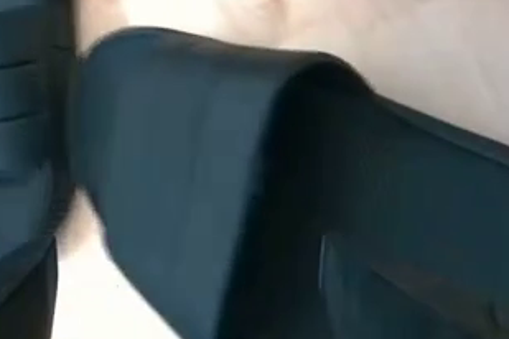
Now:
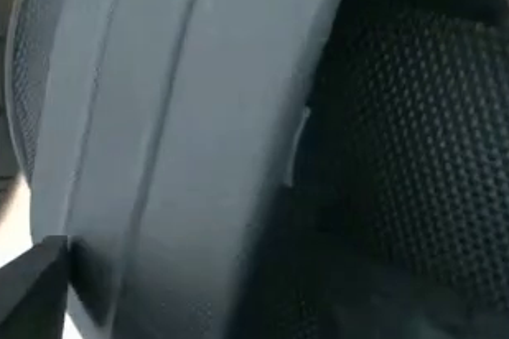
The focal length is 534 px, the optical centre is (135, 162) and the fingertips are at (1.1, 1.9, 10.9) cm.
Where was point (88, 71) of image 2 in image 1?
[143, 131]
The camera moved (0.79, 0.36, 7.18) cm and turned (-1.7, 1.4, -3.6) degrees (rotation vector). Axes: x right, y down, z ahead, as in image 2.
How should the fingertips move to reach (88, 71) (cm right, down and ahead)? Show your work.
Same point in image 1: (143, 131)
Lens distortion: small
With the camera's turn undone = (143, 131) rotated by (1.7, -1.4, 3.6) degrees = (132, 115)
Shift in x = 132 - 88 = 44 px
Pixels from centre = 132 - 135 = -3 px
Depth = (focal length * move right - pixels from centre * move ahead) / shift = (534 * 0.79 - (-3) * 7.18) / 44 = (421.86 - (-21.54)) / 44 = 443.4 / 44 = 10.1 cm
Right of the camera = (x - centre x) * depth / focal length = (88 - 135) * 10.1 / 534 = -0.9 cm
Down from the camera = (y - centre y) * depth / focal length = (71 - 162) * 10.1 / 534 = -1.7 cm
From the fingertips = (right, down, depth) - fingertips = (-0.9, -1.7, 10.1) - (1.1, 1.9, 10.9) = (-2.0, -3.6, -0.8) cm
Between the fingers? no
